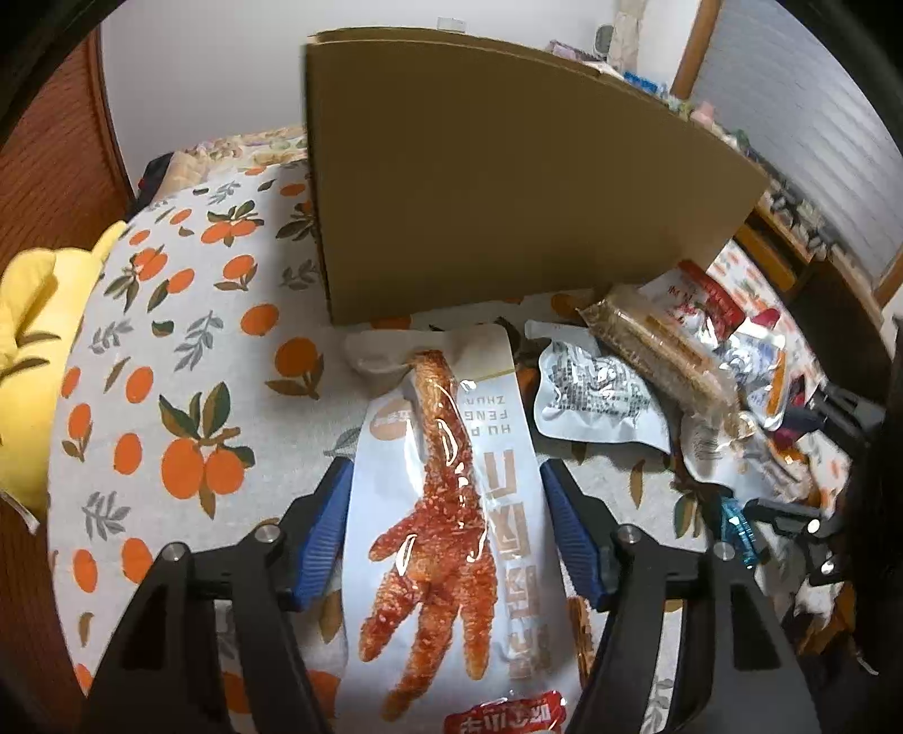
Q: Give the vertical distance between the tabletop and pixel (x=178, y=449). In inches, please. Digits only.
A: 0.0
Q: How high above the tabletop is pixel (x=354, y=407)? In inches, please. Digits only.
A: 0.0
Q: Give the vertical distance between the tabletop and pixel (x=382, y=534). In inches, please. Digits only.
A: 0.6
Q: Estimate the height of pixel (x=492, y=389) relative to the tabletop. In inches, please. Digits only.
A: 0.7
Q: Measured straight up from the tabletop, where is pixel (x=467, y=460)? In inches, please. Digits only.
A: 0.8
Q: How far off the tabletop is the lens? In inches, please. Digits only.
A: 5.1
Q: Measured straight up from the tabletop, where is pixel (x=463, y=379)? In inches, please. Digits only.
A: 0.6
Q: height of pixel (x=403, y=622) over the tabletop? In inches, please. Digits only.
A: 0.8
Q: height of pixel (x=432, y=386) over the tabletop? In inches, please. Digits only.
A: 0.8
